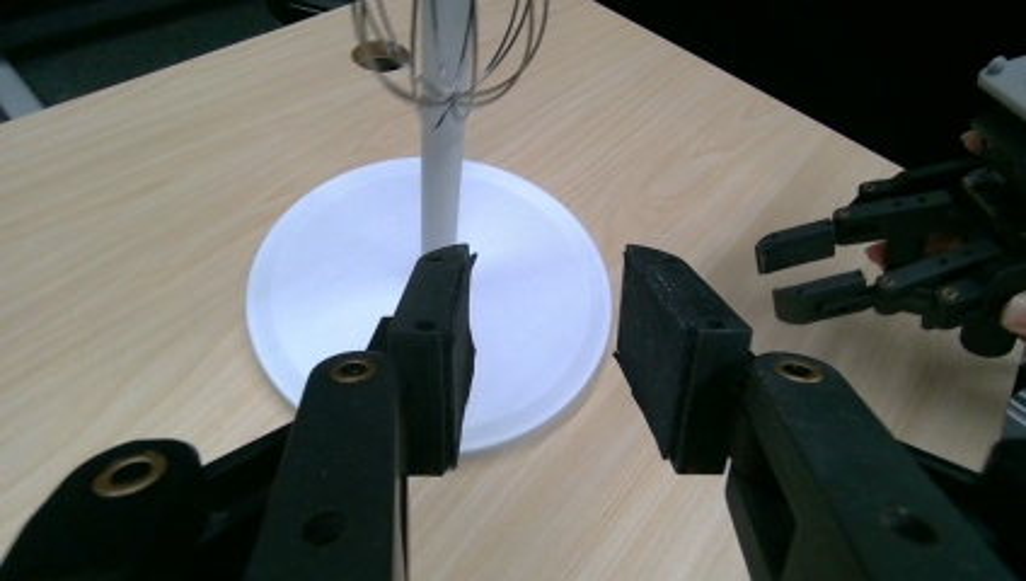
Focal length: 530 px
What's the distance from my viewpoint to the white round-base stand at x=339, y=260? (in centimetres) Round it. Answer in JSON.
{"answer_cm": 31}

